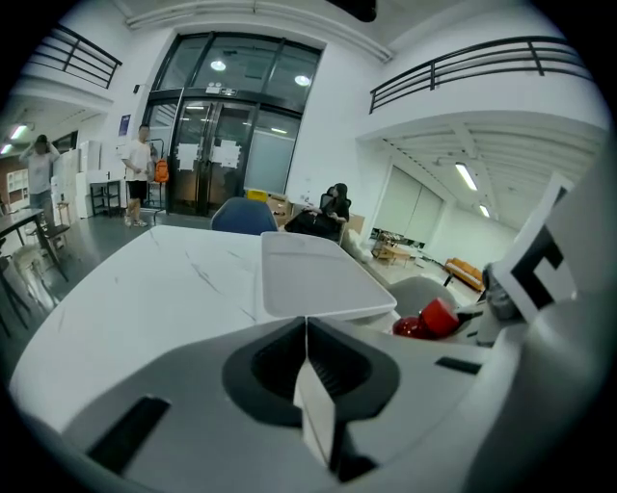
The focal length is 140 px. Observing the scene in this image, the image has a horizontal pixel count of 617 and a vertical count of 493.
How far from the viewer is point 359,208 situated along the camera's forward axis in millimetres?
3359

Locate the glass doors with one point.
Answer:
(228,159)

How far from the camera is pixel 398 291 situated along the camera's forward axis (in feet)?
1.85

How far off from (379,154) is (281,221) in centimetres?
283.7

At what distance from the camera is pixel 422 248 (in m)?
5.09

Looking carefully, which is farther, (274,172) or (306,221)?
(274,172)

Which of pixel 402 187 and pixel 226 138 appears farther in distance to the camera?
pixel 402 187

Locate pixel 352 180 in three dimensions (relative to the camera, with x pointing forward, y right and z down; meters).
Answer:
(3.021, 1.002, -1.498)

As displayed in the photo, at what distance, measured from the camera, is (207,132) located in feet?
6.65

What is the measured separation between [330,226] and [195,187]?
109.26 inches

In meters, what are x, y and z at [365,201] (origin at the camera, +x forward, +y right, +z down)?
(3.328, 1.420, -1.113)

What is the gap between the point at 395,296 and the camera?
0.57 metres

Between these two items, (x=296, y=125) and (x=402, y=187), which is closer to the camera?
(x=296, y=125)

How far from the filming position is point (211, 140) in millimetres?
2117

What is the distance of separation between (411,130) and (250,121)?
284.5cm

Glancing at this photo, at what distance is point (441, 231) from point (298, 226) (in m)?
6.00

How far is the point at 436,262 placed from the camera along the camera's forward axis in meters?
4.85

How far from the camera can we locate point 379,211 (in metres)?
3.67
